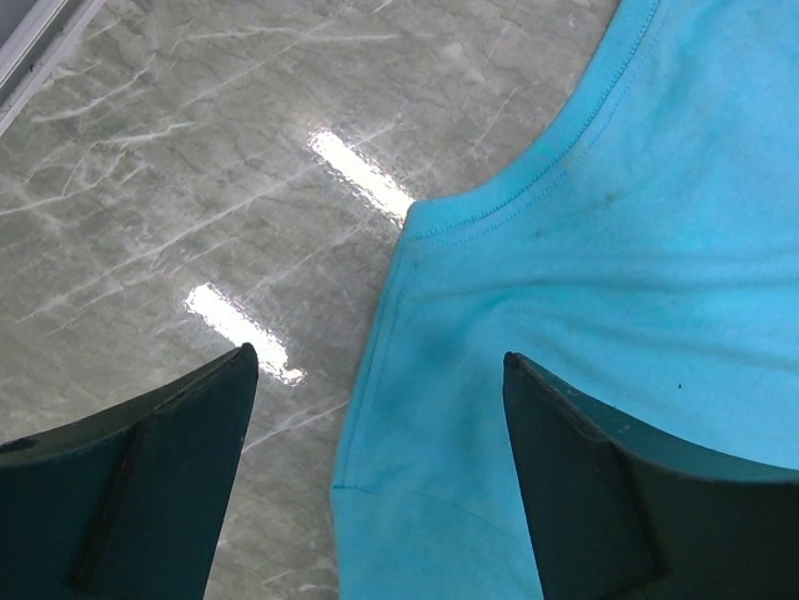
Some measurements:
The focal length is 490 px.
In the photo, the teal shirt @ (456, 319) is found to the right of the gripper.
